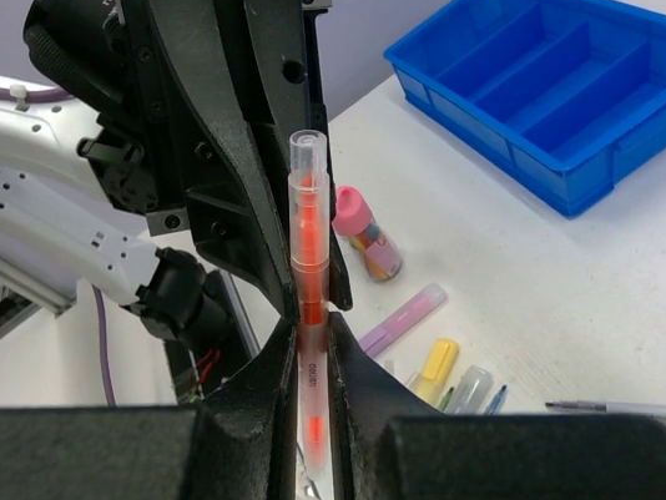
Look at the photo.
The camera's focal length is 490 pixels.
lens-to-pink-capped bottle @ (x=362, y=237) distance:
506 mm.
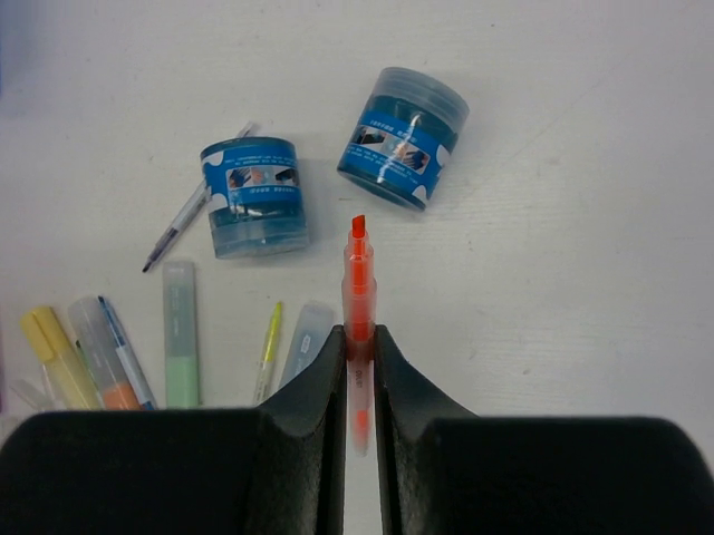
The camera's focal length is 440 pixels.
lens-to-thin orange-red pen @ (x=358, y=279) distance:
117 mm.
